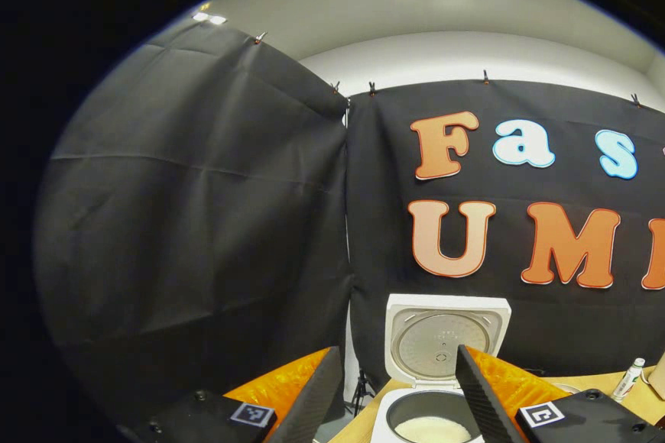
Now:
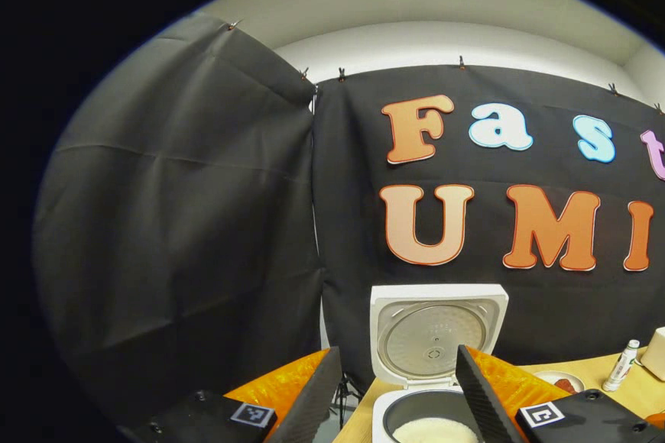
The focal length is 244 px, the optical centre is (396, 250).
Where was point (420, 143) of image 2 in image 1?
[447, 160]
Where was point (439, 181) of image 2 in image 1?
[464, 197]
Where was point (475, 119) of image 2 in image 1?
[498, 136]
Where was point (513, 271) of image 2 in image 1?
[530, 286]
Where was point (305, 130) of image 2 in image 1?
[339, 144]
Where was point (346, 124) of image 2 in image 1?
[377, 139]
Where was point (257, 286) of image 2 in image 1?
[290, 288]
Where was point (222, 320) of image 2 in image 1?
[255, 316]
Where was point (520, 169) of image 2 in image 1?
[542, 186]
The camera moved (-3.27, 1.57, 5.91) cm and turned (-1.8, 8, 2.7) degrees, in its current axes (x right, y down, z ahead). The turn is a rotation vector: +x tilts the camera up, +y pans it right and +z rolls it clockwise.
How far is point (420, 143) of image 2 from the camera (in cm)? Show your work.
In image 1: (447, 160)
Lens distortion: too large to triangulate
Estimated depth ≈ 82.0 cm
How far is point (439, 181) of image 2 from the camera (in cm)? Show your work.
In image 1: (464, 197)
Lens distortion: too large to triangulate
Estimated depth ≈ 81.4 cm
